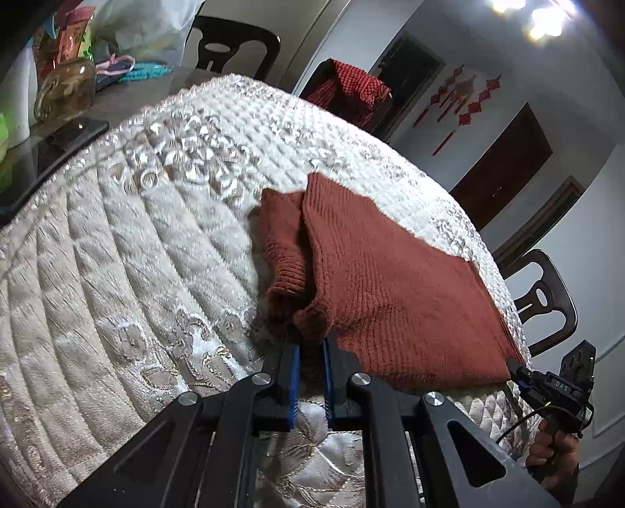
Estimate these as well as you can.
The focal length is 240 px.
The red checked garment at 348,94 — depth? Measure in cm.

83.8 cm

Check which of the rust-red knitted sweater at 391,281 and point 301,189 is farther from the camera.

point 301,189

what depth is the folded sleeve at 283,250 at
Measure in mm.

147 mm

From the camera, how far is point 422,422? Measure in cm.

6.0 cm

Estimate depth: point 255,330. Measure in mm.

131 mm

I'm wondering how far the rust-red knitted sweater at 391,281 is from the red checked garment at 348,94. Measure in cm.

102.0 cm

